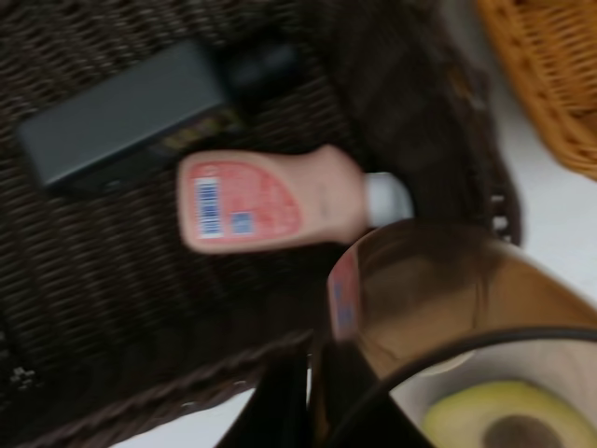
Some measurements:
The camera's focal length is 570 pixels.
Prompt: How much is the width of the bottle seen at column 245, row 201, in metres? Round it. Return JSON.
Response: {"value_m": 0.05}

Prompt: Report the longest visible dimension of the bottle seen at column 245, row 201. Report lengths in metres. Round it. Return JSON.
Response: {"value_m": 0.11}

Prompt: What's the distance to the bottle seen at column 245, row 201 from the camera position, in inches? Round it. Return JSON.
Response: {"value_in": 11}

